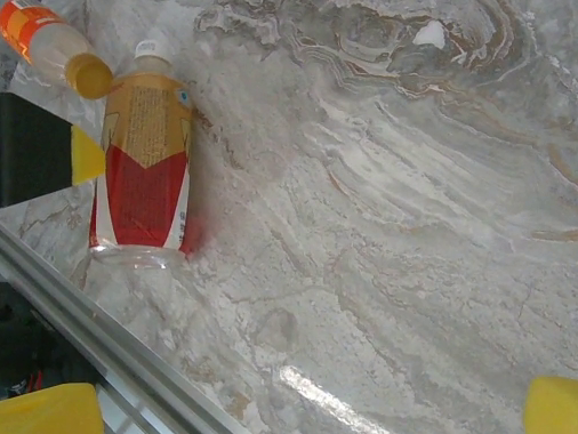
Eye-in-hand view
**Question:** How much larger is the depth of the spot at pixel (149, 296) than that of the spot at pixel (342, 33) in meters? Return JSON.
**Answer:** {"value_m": 0.056}

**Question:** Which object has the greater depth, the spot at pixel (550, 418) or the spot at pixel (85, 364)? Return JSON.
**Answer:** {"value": "spot at pixel (85, 364)"}

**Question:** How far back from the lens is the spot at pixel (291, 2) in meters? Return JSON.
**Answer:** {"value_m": 0.356}

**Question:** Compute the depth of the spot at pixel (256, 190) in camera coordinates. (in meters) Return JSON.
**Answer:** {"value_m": 0.338}

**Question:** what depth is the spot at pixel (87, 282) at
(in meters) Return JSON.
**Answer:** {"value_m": 0.428}

